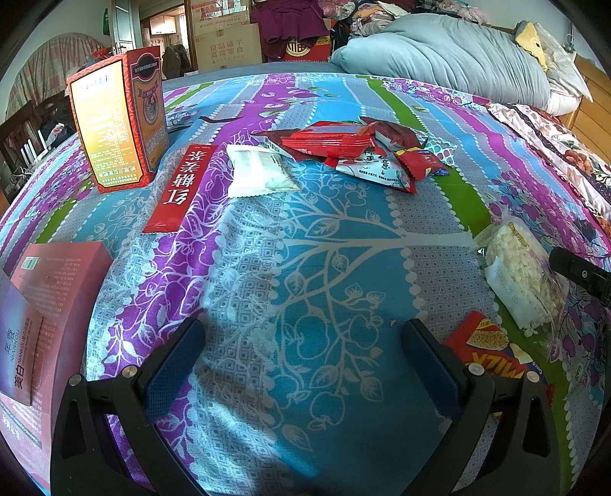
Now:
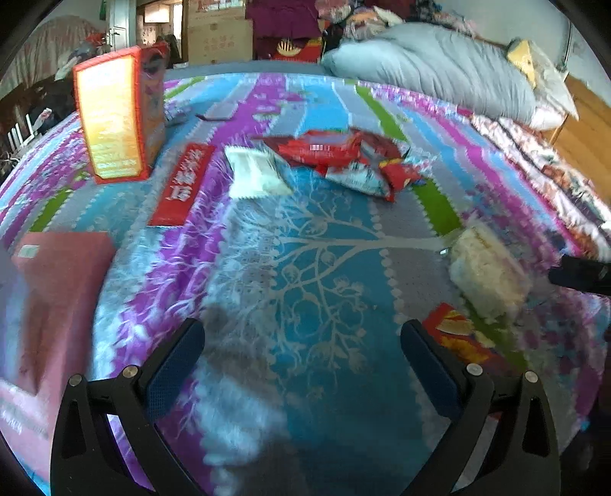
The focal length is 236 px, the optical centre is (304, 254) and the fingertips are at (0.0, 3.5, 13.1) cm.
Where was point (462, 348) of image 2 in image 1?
[495, 365]
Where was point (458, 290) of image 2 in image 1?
[490, 295]
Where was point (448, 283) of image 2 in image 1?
[479, 287]
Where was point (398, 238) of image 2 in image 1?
[422, 234]
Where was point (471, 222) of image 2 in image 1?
[506, 216]
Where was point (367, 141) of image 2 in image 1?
[381, 131]
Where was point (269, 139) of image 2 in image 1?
[272, 133]
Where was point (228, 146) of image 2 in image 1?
[230, 144]
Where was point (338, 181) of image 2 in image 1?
[350, 172]
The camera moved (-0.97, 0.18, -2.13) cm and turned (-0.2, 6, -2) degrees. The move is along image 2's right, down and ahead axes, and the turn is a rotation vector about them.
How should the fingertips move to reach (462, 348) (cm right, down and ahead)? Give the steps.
In image 1: (495, 365)
Lens distortion: too large to triangulate
Depth by eye ~ 11.1 cm
Right of the camera ~ 9.7 cm
Down from the camera ~ 5.7 cm
Offset = (right, down, depth) - fingertips = (9.7, 5.7, 11.1) - (0.0, 3.5, 13.1) = (9.7, 2.2, -2.0) cm
Would closing now pinch that exact spot? no
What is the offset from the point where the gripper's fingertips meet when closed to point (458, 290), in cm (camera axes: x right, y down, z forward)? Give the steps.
In image 1: (490, 295)
Lens distortion: too large to triangulate
Depth by eye ~ 14.5 cm
Right of the camera ~ 11.3 cm
Down from the camera ~ 2.7 cm
Offset = (right, down, depth) - fingertips = (11.3, 2.7, 14.5) - (0.0, 3.5, 13.1) = (11.3, -0.8, 1.4) cm
Would closing now pinch that exact spot? no
